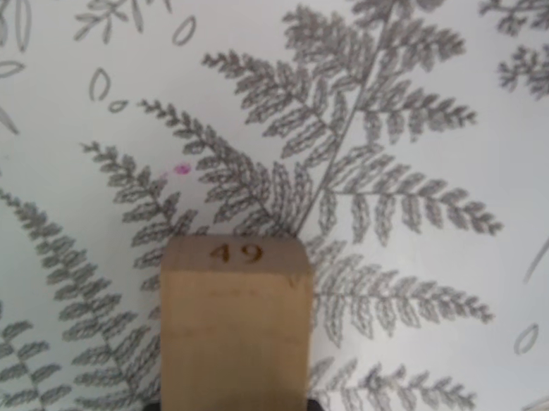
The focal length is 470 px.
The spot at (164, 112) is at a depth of 8 cm.
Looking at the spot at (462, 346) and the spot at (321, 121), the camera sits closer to the spot at (321, 121).
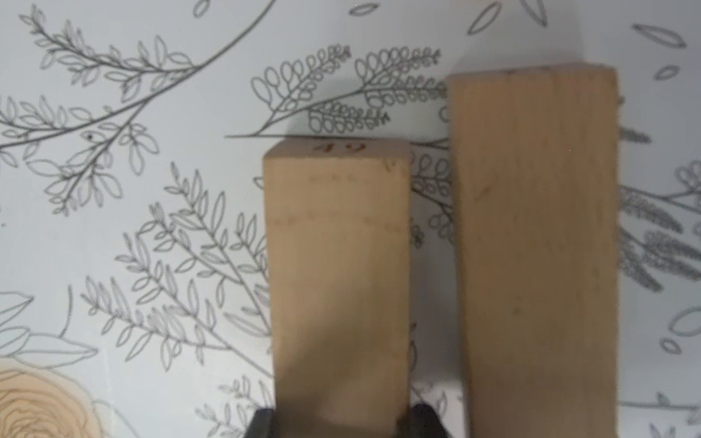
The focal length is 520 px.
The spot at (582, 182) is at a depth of 8 cm.
